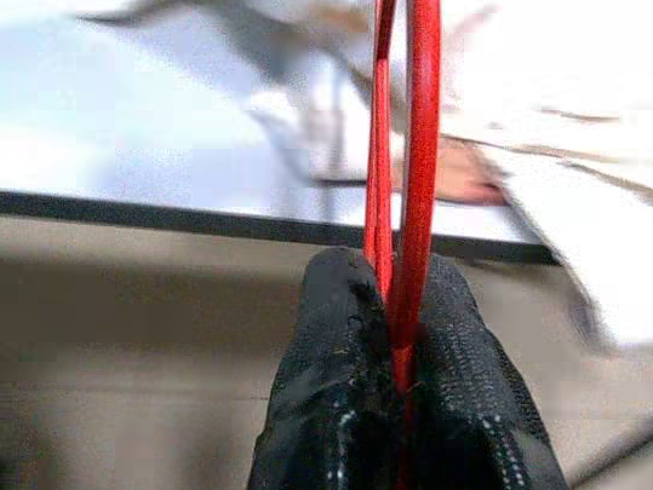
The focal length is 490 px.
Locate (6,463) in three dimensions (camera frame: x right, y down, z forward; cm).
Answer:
(-55.1, 37.8, 85.7)

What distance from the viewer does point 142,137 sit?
0.780 feet

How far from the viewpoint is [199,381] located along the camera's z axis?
36.97 inches

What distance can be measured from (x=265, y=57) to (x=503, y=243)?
0.585 feet

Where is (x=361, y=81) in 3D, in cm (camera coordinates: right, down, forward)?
(1.9, -8.7, 25.5)

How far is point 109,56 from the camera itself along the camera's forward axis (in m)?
0.276

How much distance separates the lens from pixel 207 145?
0.240m

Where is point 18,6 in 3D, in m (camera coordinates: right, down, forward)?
(-0.185, -0.144, 0.296)

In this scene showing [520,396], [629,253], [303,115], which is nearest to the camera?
[520,396]

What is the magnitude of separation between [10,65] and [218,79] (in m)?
0.106

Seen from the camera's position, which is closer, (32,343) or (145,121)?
(145,121)

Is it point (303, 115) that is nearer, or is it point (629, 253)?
point (629, 253)

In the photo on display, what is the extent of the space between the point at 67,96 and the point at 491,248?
0.738 feet

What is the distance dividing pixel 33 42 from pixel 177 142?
0.116 m

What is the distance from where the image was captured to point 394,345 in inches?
2.63

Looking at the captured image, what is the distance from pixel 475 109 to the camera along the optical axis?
9.73 inches

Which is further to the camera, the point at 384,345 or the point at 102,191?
the point at 102,191

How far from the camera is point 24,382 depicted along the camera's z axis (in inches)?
35.76

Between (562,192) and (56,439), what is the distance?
94.8 cm

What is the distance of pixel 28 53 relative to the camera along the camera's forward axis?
0.267 m

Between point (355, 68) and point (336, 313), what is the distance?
0.710 ft

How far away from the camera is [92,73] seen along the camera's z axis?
0.264 meters

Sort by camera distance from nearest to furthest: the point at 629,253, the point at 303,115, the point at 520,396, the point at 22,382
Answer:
1. the point at 520,396
2. the point at 629,253
3. the point at 303,115
4. the point at 22,382
